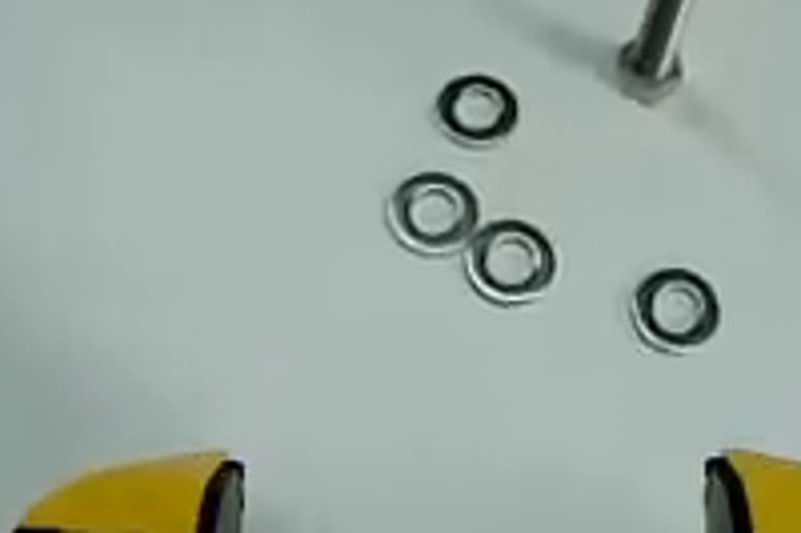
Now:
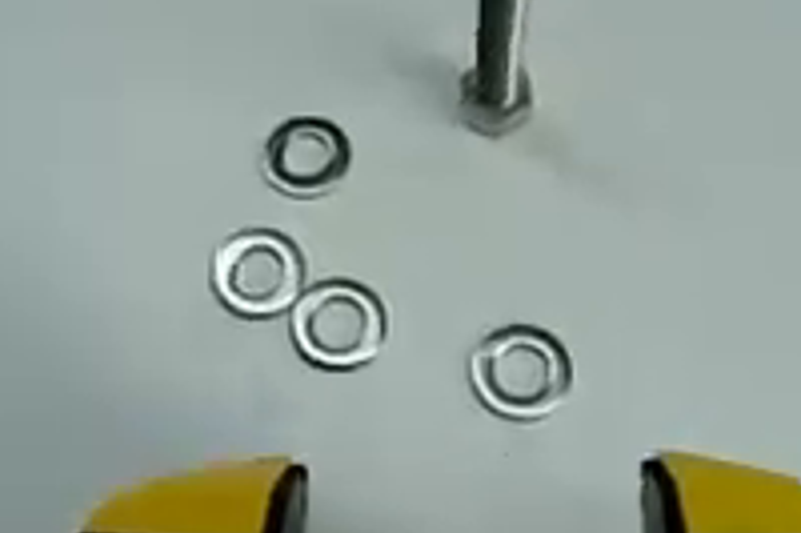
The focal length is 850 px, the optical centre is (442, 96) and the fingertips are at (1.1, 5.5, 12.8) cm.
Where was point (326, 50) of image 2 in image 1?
[485, 18]
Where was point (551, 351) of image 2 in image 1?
[702, 295]
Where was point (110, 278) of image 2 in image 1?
[284, 215]
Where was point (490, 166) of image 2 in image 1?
[647, 130]
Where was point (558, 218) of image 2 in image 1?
[709, 180]
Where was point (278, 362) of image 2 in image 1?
[452, 295]
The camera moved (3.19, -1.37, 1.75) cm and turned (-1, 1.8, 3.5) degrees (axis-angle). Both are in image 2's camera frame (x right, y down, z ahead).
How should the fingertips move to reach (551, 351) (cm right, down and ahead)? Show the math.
In image 1: (702, 295)
Lens distortion: too large to triangulate
Depth by eye ≈ 16.3 cm
Right of the camera ≈ 2.2 cm
Down from the camera ≈ 5.1 cm
From the fingertips = (right, down, depth) - fingertips = (2.2, 5.1, 16.3) - (1.1, 5.5, 12.8) = (1.1, -0.4, 3.5) cm
Between the fingers? no
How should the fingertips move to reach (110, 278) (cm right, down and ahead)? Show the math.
In image 1: (284, 215)
Lens distortion: too large to triangulate
Depth by eye ≈ 17.1 cm
Right of the camera ≈ -7.2 cm
Down from the camera ≈ 4.0 cm
From the fingertips = (right, down, depth) - fingertips = (-7.2, 4.0, 17.1) - (1.1, 5.5, 12.8) = (-8.3, -1.5, 4.3) cm
Between the fingers? no
